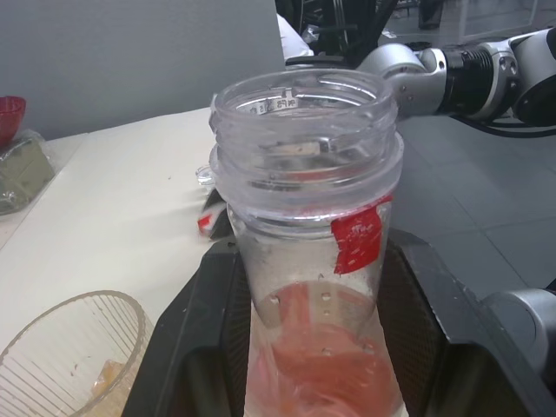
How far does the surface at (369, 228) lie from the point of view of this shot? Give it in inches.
Close to 2.5 inches.

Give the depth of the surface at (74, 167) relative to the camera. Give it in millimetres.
Approximately 541 millimetres.

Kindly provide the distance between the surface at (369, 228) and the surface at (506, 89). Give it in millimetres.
The distance is about 297 millimetres.

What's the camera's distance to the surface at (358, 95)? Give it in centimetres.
Roughly 7.1 centimetres.

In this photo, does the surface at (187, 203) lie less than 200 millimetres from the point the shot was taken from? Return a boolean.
false

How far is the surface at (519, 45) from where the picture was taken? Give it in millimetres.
Maybe 278 millimetres.

